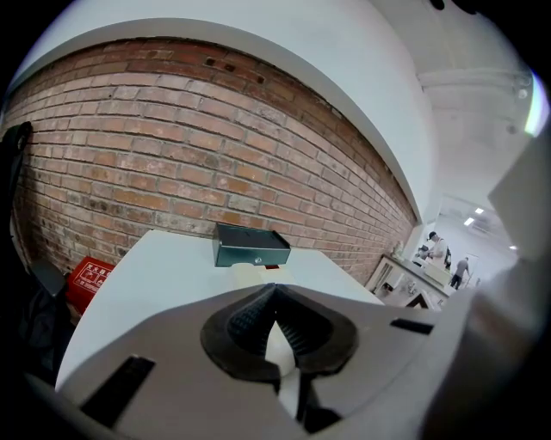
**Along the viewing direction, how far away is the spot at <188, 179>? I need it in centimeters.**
36.9cm.

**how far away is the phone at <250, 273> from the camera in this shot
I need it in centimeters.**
24.4cm.

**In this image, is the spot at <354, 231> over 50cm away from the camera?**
Yes.

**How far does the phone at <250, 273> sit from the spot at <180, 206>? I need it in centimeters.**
34.4cm.

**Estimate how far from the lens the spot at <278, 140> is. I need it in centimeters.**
43.7cm.

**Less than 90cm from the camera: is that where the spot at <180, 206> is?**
Yes.

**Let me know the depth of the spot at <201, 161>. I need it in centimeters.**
36.8cm.

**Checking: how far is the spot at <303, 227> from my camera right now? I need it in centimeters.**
61.5cm.

